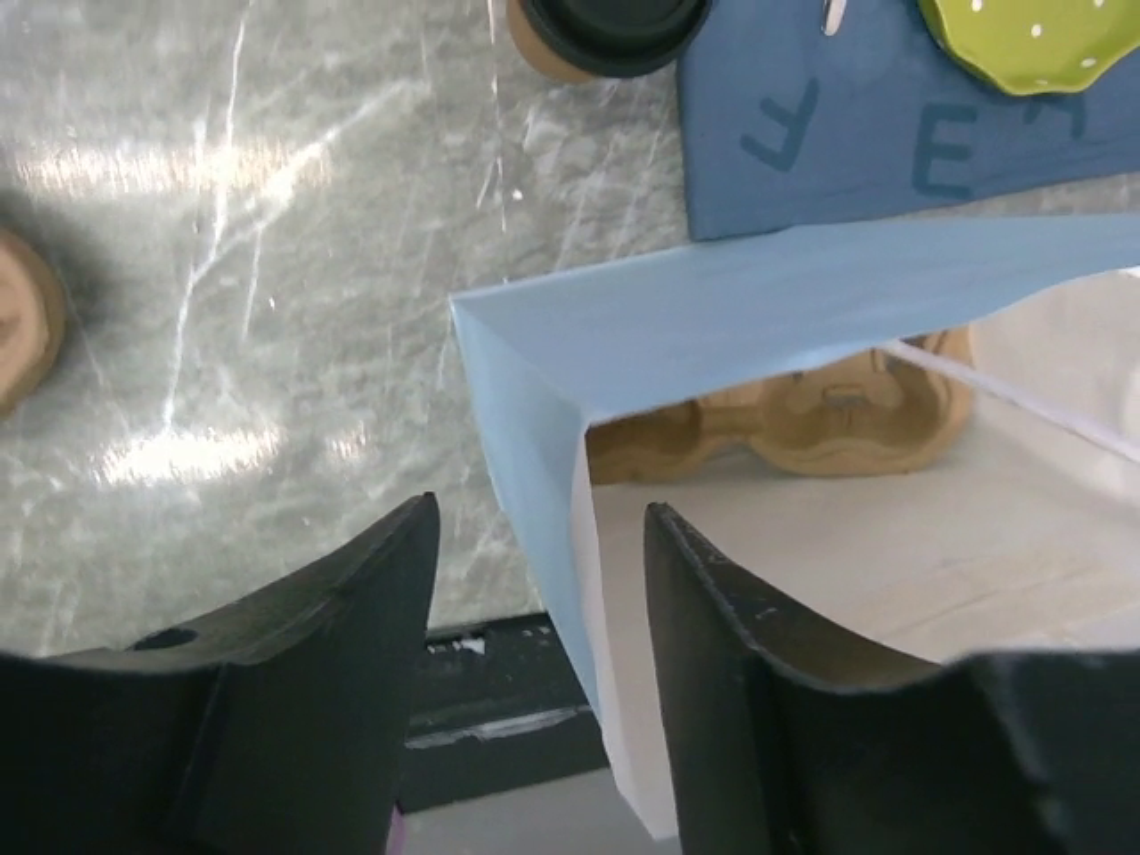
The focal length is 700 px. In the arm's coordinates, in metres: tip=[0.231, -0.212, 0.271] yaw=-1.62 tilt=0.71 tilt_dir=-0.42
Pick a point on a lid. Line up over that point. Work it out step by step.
Lid: pixel (608, 36)
Where the gripper would land: (424, 363)
Error right in the image ≈ 0.068 m
Error up in the image ≈ 0.144 m
Image right, in the arm's axes = (cos(yaw), sin(yaw)) = (cos(-1.62), sin(-1.62)) = (-0.049, -0.999)
Image up, in the arm's axes = (-sin(yaw), cos(yaw)) = (0.999, -0.049)
Move = error right × image right + error up × image up = 0.068 × (-0.049, -0.999) + 0.144 × (0.999, -0.049) = (0.141, -0.075) m
Target = tip + move = (0.231, -0.212) + (0.141, -0.075) = (0.372, -0.287) m
Length of the move = √(0.141² + (-0.075)²) = 0.160 m
Already lined up (within 0.02 m)? 0.160 ≥ 0.02, so no
